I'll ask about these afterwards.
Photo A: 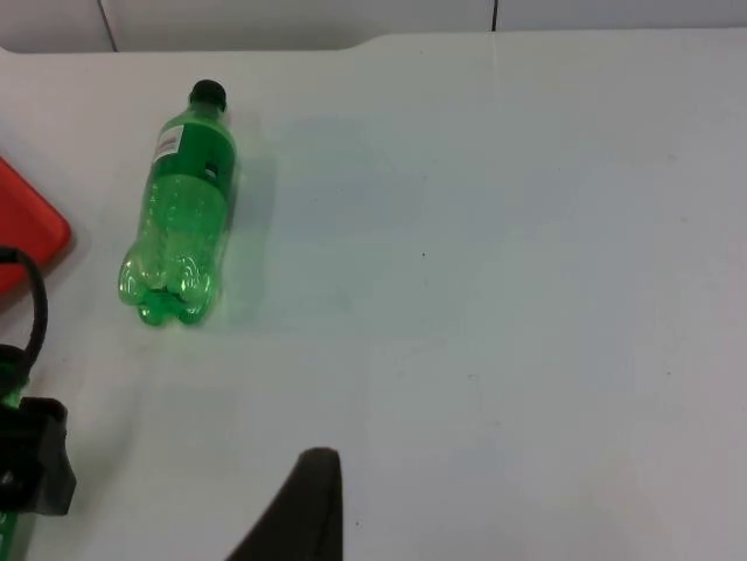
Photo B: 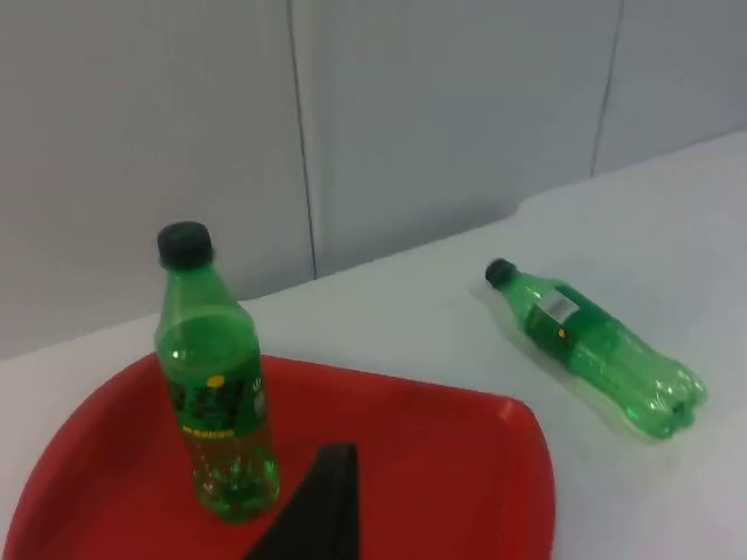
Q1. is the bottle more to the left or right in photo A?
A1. Left.

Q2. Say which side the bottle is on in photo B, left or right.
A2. Right.

